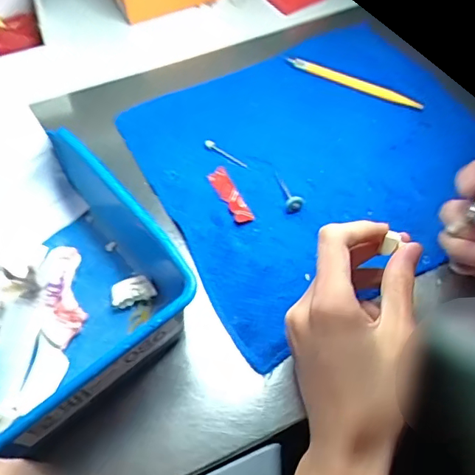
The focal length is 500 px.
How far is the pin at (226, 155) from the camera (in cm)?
43.6
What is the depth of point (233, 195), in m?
0.41
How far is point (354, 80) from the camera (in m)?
0.49
